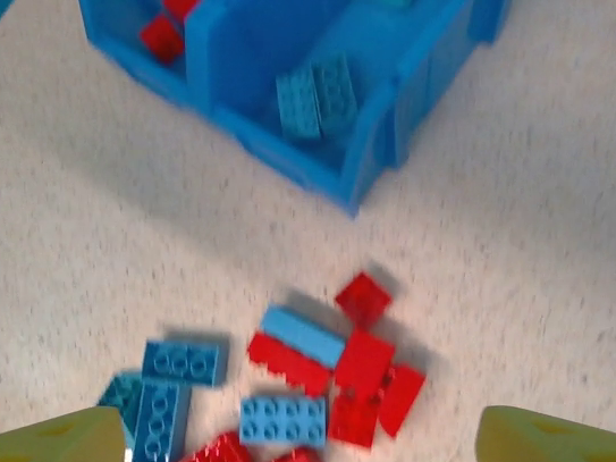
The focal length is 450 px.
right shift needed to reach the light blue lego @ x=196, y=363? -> Nope
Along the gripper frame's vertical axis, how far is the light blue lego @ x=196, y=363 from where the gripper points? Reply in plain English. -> The gripper's vertical error to the light blue lego @ x=196, y=363, expressed in its own frame, is 15.0 centimetres down.
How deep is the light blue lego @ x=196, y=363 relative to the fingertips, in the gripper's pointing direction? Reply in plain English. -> The forward distance from the fingertips along the gripper's axis to the light blue lego @ x=196, y=363 is 20.7 centimetres.
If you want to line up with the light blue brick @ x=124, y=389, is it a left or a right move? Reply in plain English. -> To reach the light blue brick @ x=124, y=389, the hand has to go left.
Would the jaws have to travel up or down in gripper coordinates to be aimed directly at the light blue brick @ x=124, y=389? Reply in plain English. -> For pointing at the light blue brick @ x=124, y=389, the required vertical shift in the tool frame is down.
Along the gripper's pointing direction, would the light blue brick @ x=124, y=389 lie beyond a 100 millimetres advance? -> Yep
